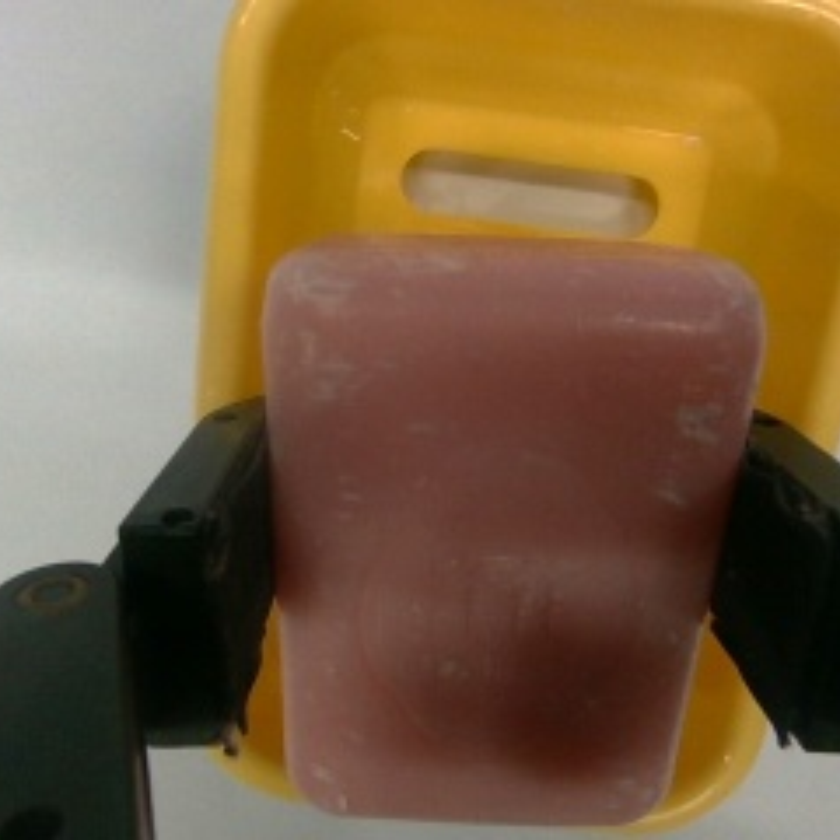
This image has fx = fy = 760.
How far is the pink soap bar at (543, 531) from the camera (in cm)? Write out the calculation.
Real size ≈ 4.3 cm
Edge pixels: (279, 524), (720, 536)
Apparent size = √((720 - 279)² + (536 - 524)²) = 441 px
Distance = focal length × real size / apparent size = 760 × 4.3 / 441 = 7.4 cm
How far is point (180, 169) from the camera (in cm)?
13.4
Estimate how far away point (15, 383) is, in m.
0.14
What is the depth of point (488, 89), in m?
0.12
